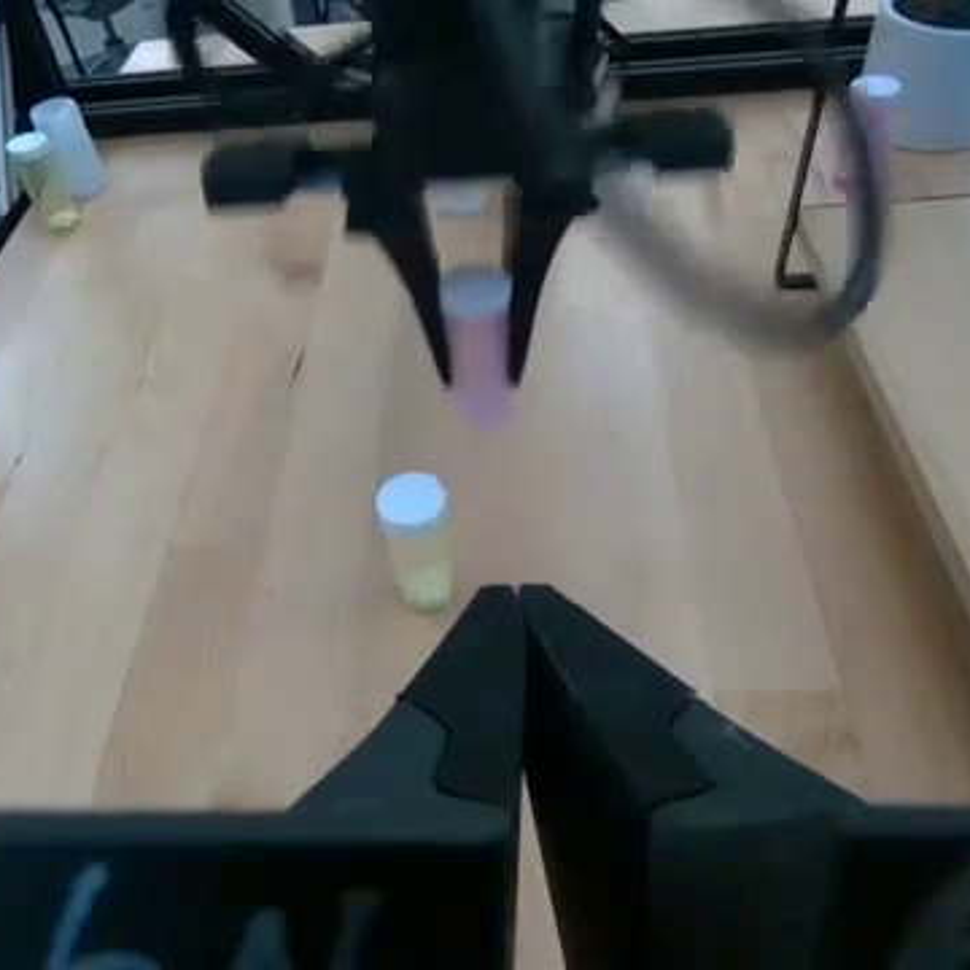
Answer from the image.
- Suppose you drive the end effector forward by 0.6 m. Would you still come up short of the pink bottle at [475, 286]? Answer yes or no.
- No.
